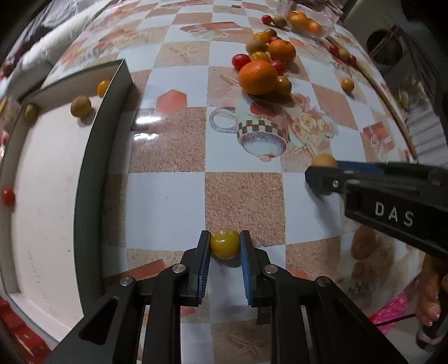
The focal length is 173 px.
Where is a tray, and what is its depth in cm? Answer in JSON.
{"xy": [89, 174], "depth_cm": 9.8}
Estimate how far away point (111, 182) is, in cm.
12.5
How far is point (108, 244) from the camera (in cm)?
11.5
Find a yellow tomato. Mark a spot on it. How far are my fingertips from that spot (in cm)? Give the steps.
Where the fingertips would meet: pixel (225, 236), depth ≈ 13.1 cm
Yellow tomato: pixel (224, 243), depth ≈ 10.7 cm
Forward = object depth - fingertip depth = 10.7 - 13.1 = -2.4 cm
Right of the fingertips ≈ 0.0 cm
Down from the fingertips ≈ -0.2 cm
Straight-line distance = sqrt(forward^2 + right^2 + down^2) = sqrt((-2.4)^2 + 0.0^2 + (-0.2)^2) = 2.4 cm
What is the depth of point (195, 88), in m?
0.149
